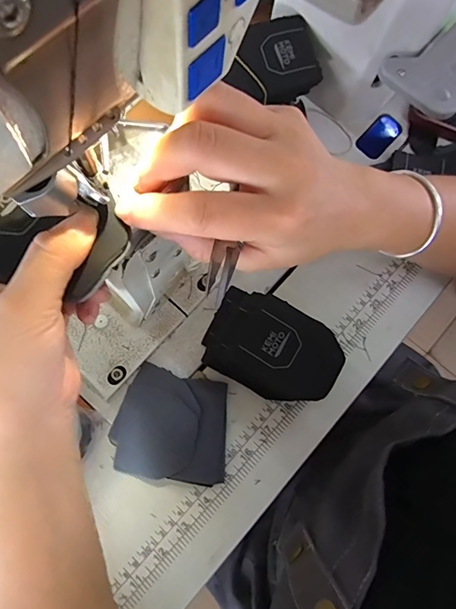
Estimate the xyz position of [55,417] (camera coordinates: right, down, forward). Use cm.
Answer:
(-8.2, 5.3, 18.8)

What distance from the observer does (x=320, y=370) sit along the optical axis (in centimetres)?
31.2

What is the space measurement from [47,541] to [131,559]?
0.141 metres

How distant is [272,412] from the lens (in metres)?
0.343

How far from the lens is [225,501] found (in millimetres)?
324

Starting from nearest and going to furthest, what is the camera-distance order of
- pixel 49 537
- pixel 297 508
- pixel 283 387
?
pixel 49 537 → pixel 283 387 → pixel 297 508

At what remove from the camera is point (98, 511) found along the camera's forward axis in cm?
32.7

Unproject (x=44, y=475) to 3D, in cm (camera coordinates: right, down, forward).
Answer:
(-8.9, 8.3, 19.2)

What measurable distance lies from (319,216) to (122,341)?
22.0 centimetres

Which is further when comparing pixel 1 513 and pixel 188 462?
pixel 188 462

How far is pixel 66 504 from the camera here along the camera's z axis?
0.208 m

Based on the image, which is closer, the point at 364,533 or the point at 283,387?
the point at 364,533

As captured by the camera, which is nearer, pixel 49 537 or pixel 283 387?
pixel 49 537

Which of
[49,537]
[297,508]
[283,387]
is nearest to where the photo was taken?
[49,537]

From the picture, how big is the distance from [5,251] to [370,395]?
0.432 meters

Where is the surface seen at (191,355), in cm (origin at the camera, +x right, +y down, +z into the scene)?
(-3.3, 4.5, 35.5)

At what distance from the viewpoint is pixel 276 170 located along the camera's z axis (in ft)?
0.541

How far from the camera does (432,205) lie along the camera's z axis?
0.253 m

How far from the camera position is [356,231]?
0.224m

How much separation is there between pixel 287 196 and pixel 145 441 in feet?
0.811

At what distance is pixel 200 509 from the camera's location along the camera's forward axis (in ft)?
1.061

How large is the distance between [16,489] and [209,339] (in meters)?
0.200

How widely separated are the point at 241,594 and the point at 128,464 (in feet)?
0.778
